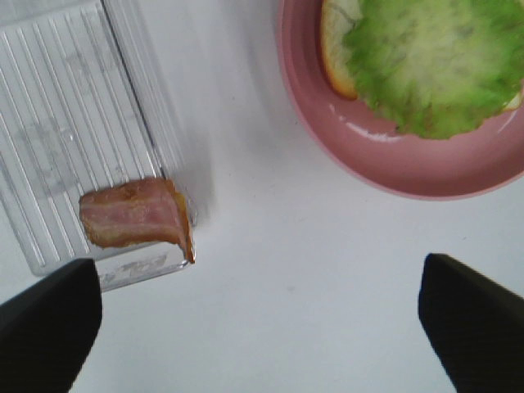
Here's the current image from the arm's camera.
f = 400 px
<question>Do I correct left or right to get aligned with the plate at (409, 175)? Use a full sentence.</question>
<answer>The plate at (409, 175) is positioned to the gripper's right.</answer>
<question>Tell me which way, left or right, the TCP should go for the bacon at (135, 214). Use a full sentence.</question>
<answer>With the gripper as reference, the bacon at (135, 214) sits to the left.</answer>
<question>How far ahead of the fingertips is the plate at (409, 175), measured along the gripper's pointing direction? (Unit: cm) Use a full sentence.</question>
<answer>Along where the gripper points, the separation between its tips and the plate at (409, 175) is 16.0 centimetres.</answer>
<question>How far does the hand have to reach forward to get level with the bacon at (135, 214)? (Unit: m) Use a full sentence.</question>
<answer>Along the tool axis, the bacon at (135, 214) sits beyond the tool tip by 0.154 metres.</answer>
